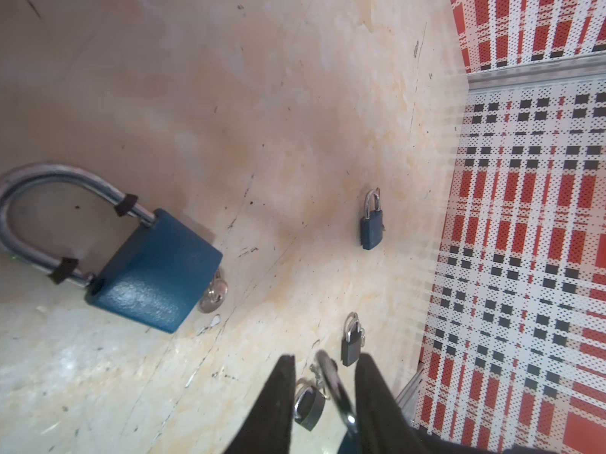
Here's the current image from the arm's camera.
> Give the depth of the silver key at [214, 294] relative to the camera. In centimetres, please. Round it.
15 cm
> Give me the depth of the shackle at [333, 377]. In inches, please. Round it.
4 in
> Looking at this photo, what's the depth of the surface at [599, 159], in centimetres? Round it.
50 cm
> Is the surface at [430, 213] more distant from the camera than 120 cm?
no
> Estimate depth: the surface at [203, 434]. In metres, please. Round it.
0.17 m
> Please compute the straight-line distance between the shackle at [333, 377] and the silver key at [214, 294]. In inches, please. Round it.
3 in
